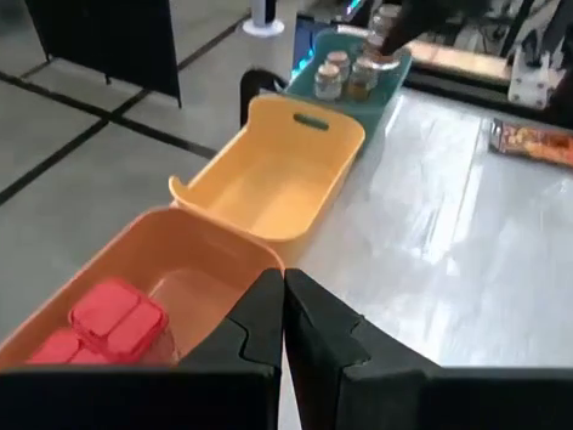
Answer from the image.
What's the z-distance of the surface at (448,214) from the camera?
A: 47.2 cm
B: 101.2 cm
A
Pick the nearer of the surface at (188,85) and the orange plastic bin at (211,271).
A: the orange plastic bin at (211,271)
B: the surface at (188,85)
A
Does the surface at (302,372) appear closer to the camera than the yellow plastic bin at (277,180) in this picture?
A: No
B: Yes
B
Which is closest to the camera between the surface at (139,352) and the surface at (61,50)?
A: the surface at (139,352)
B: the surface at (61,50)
A
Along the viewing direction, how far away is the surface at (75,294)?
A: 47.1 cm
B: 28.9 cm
B
